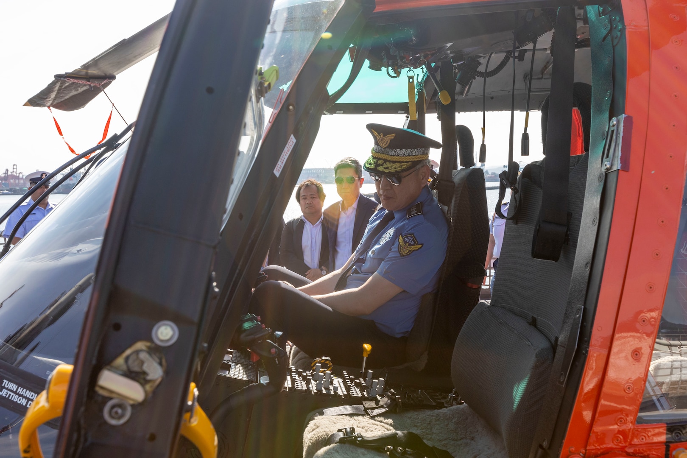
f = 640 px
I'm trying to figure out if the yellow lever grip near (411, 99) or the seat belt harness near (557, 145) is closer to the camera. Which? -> seat belt harness
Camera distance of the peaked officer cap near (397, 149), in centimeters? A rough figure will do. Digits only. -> 224
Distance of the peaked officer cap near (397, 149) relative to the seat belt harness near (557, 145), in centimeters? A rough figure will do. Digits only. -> 76
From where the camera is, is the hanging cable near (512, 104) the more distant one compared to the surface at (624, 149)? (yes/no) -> yes
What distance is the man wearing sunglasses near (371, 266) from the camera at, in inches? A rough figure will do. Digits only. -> 92
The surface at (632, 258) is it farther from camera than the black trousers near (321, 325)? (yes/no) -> no
